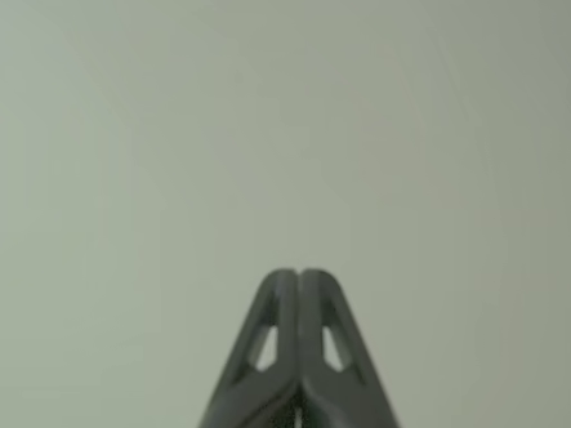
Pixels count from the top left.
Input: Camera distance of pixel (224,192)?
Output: 0.682 meters
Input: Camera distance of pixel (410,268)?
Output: 0.712 meters
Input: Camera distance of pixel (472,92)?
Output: 0.639 meters
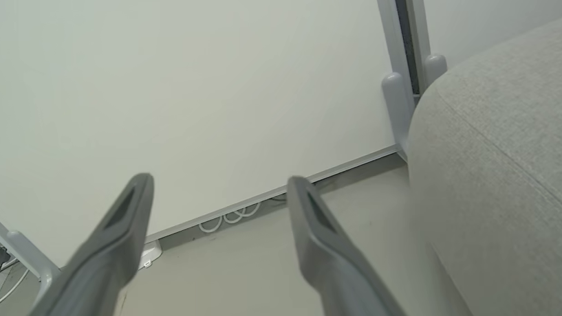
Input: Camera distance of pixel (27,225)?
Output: 0.736 meters
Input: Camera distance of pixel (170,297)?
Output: 0.727 meters
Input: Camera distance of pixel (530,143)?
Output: 0.290 meters
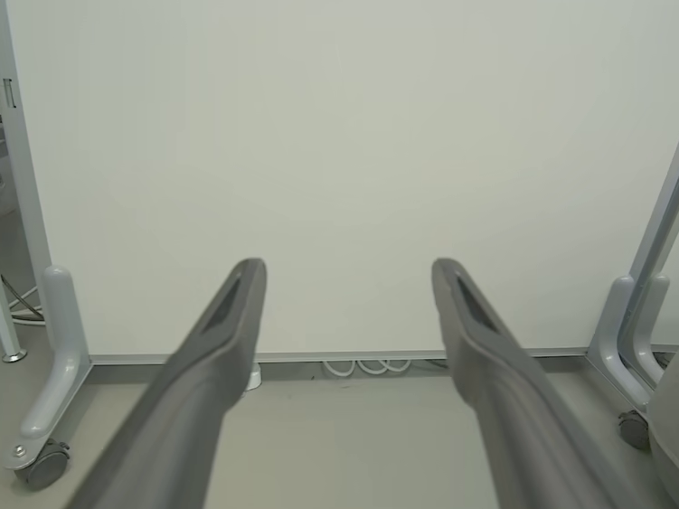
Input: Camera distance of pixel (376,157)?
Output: 0.636 meters
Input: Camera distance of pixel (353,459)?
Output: 0.690 meters
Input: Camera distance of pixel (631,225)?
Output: 0.729 meters
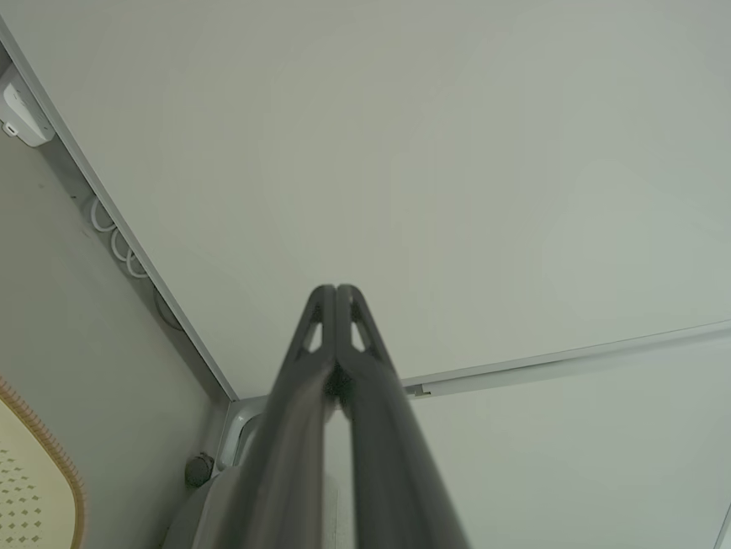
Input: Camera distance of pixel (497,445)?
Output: 1.033 meters
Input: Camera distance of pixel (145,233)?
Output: 0.686 meters
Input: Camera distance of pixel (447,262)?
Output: 0.733 meters
